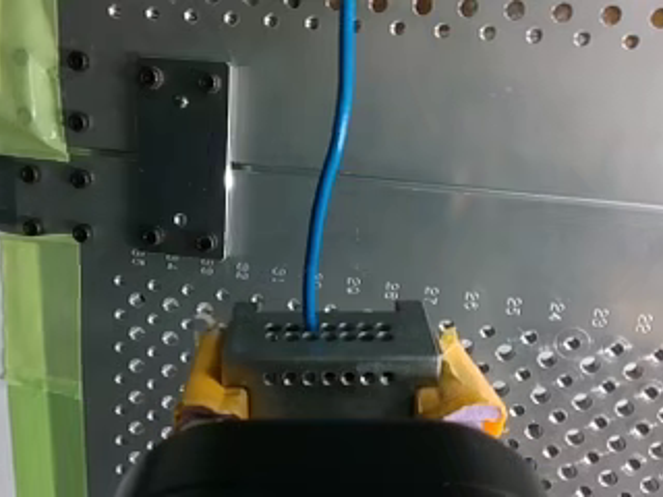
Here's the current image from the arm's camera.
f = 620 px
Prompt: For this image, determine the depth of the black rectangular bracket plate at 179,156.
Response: 31.9 cm.

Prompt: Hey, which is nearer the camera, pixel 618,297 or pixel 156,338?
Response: Pixel 618,297.

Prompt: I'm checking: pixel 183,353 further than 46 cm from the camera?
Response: No.

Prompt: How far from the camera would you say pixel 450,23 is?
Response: 28.5 cm.

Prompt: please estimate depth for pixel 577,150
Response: 28.8 cm.

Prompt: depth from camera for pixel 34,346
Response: 36.5 cm.

